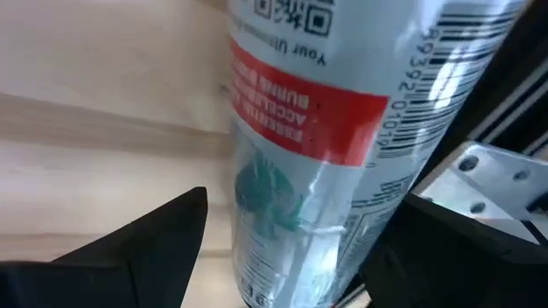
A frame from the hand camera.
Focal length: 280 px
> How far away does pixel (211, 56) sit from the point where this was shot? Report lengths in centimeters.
10.2 centimeters
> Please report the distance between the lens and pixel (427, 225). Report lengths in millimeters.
86 millimeters
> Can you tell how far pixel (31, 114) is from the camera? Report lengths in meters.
0.100 meters
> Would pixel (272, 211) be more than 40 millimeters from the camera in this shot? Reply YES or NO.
YES
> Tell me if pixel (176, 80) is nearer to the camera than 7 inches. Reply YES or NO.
YES
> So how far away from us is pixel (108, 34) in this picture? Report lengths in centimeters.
8.9 centimeters
